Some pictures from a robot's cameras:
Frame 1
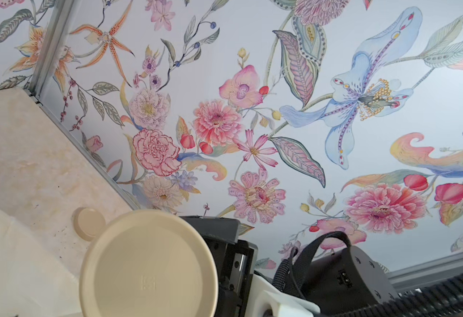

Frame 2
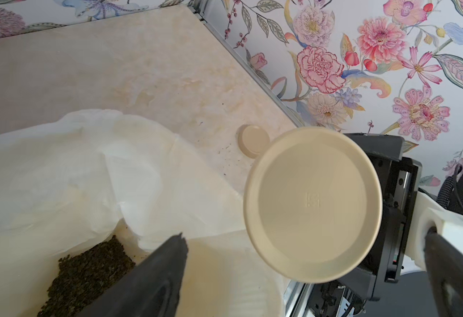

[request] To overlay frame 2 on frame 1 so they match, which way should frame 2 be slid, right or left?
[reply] left
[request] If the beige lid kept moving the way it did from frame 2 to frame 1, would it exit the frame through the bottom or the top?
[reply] the bottom
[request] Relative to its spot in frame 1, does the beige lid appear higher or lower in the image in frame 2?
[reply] higher
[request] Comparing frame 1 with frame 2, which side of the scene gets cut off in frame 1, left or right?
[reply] left
